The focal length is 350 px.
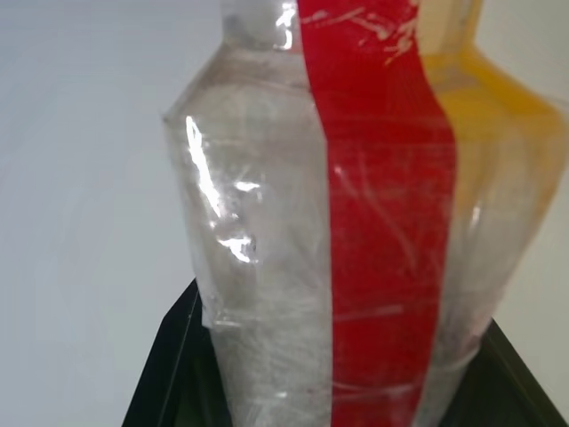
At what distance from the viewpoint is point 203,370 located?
6.5cm

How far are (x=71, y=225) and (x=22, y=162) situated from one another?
60 mm

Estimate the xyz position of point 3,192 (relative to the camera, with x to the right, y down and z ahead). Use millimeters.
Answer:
(-222, -18, 272)

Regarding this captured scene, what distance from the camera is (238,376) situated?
0.07m

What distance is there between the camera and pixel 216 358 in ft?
0.23

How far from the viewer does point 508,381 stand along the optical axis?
0.212 ft

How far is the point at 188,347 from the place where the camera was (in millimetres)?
65

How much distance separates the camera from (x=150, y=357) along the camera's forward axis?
0.215 feet

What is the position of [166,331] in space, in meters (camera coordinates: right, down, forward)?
(-0.023, 0.023, 0.069)

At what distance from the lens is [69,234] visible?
28.1 cm

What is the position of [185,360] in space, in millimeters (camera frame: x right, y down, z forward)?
(-18, 26, 63)

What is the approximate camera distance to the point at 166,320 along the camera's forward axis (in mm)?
71

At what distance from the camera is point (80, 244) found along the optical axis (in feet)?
0.93

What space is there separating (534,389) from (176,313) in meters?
0.07
